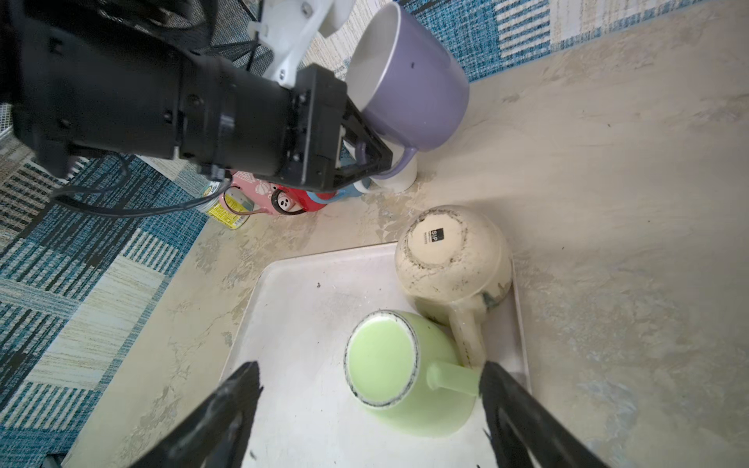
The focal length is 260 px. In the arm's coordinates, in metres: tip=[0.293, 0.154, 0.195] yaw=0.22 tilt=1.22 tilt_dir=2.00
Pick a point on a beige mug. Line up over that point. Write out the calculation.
Beige mug: pixel (453, 260)
Spot straight below the gripper: (458, 419)
Gap right in the picture ≈ 0.026 m
Gap up in the picture ≈ 0.088 m
Picture right, in the arm's axes = (cos(yaw), sin(yaw)) = (cos(0.22), sin(0.22)) = (0.976, 0.218)
Picture up, in the arm's axes = (-sin(yaw), cos(yaw)) = (-0.218, 0.976)
Move = gap right × picture right + gap up × picture up = 0.026 × (0.976, 0.218) + 0.088 × (-0.218, 0.976) = (0.006, 0.092) m
New position = tip + move = (0.293, 0.154) + (0.006, 0.092) = (0.299, 0.246) m
Distance to move = √(0.006² + 0.092²) = 0.092 m
Lined up before moving (within 0.02 m)? 0.092 ≥ 0.02, so no
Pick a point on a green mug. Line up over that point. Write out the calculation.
Green mug: pixel (407, 377)
Spot straight below the gripper: (458, 419)
Gap right in the picture ≈ -0.014 m
Gap up in the picture ≈ 0.016 m
Picture right, in the arm's axes = (cos(yaw), sin(yaw)) = (cos(0.22), sin(0.22)) = (0.976, 0.218)
Picture up, in the arm's axes = (-sin(yaw), cos(yaw)) = (-0.218, 0.976)
Move = gap right × picture right + gap up × picture up = -0.014 × (0.976, 0.218) + 0.016 × (-0.218, 0.976) = (-0.017, 0.013) m
New position = tip + move = (0.293, 0.154) + (-0.017, 0.013) = (0.276, 0.167) m
Distance to move = √((-0.017)² + 0.013²) = 0.021 m
Lined up before moving (within 0.02 m)? 0.021 ≥ 0.02, so no
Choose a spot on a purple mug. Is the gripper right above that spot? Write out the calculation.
Purple mug: pixel (407, 82)
Spot straight below the gripper: (458, 419)
Gap right in the picture ≈ 0.035 m (measured parallel to the ground, though from here the point appears left of the landing spot)
Gap up in the picture ≈ 0.180 m
Picture right, in the arm's axes = (cos(yaw), sin(yaw)) = (cos(0.22), sin(0.22)) = (0.976, 0.218)
Picture up, in the arm's axes = (-sin(yaw), cos(yaw)) = (-0.218, 0.976)
Move = gap right × picture right + gap up × picture up = 0.035 × (0.976, 0.218) + 0.180 × (-0.218, 0.976) = (-0.005, 0.183) m
New position = tip + move = (0.293, 0.154) + (-0.005, 0.183) = (0.288, 0.337) m
Distance to move = √((-0.005)² + 0.183²) = 0.183 m
Lined up (within 0.02 m)? 0.183 ≥ 0.02, so no
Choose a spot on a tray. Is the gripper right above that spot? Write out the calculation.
Tray: pixel (316, 293)
Spot straight below the gripper: (458, 419)
Gap right in the picture ≈ -0.181 m
Gap up in the picture ≈ 0.154 m
Picture right, in the arm's axes = (cos(yaw), sin(yaw)) = (cos(0.22), sin(0.22)) = (0.976, 0.218)
Picture up, in the arm's axes = (-sin(yaw), cos(yaw)) = (-0.218, 0.976)
Move = gap right × picture right + gap up × picture up = -0.181 × (0.976, 0.218) + 0.154 × (-0.218, 0.976) = (-0.210, 0.111) m
New position = tip + move = (0.293, 0.154) + (-0.210, 0.111) = (0.083, 0.265) m
Distance to move = √((-0.210)² + 0.111²) = 0.238 m
Lined up (within 0.02 m)? 0.238 ≥ 0.02, so no
